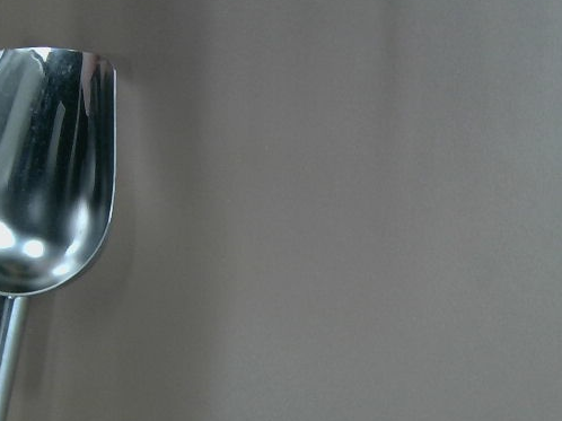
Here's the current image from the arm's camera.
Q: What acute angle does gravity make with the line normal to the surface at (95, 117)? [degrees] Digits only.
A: 28
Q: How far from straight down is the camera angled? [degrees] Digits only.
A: 3
